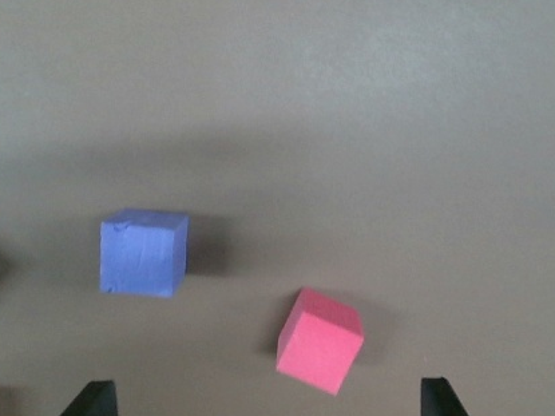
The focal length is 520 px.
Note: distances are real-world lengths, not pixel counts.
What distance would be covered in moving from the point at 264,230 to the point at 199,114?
0.121 m

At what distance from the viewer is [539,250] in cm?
47.8

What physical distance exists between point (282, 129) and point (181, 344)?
0.232 metres

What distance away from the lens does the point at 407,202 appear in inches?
18.68

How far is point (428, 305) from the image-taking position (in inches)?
19.49

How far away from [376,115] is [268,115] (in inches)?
3.82

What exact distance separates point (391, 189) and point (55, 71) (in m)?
0.318

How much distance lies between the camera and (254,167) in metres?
0.474

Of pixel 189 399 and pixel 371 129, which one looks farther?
pixel 189 399

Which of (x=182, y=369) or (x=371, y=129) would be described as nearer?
(x=371, y=129)

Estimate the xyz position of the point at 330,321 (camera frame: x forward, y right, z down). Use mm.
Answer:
(447, 47, 98)

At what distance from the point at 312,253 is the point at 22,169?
279mm

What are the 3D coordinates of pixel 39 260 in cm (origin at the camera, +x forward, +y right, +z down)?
(50.3, -22.6, 4.9)

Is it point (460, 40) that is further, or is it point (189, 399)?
point (189, 399)

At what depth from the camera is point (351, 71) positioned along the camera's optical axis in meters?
0.452

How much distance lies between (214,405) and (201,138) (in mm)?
268

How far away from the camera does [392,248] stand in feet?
1.590

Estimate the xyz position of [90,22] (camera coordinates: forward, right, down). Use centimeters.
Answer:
(45.3, -16.2, -16.2)

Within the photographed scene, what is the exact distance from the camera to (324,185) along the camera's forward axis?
47.5 centimetres

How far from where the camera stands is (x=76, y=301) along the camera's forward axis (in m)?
0.510

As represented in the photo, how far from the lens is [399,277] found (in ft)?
1.609
